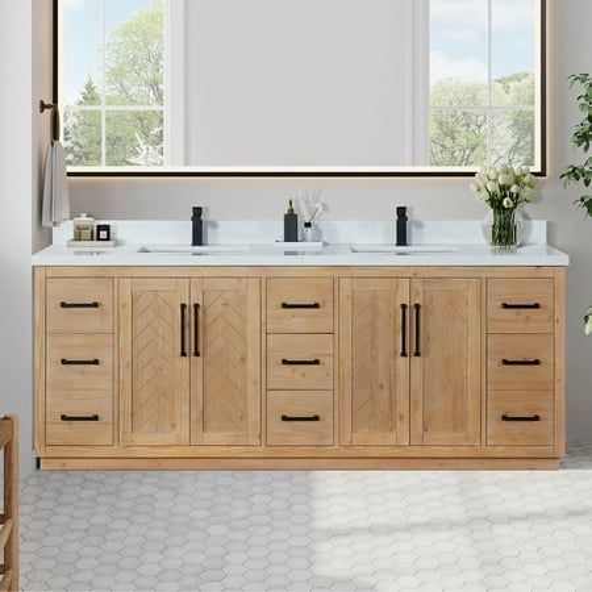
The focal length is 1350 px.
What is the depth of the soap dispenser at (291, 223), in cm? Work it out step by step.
Opposite edges: (290, 199), (290, 242)
Real size ≈ 18.2 cm
Apparent size = 242 − 199 = 43 px
Depth = focal length × real size / apparent size = 1350 × 18.2 / 43 = 571.4 cm
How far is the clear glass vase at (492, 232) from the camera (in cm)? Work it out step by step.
Opposite edges: (481, 230), (525, 230)
Real size ≈ 18.3 cm
Apparent size = 525 − 481 = 44 px
Depth = focal length × real size / apparent size = 1350 × 18.3 / 44 = 561.5 cm
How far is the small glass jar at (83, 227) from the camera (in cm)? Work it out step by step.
Opposite edges: (83, 213), (83, 241)
Real size ≈ 11.7 cm
Apparent size = 241 − 213 = 28 px
Depth = focal length × real size / apparent size = 1350 × 11.7 / 28 = 564.1 cm
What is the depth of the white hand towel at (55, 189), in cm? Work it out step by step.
Opposite edges: (57, 140), (54, 226)
Real size ≈ 35.1 cm
Apparent size = √((57 − 54)² + (226 − 140)²) = 86 px
Depth = focal length × real size / apparent size = 1350 × 35.1 / 86 = 551.0 cm
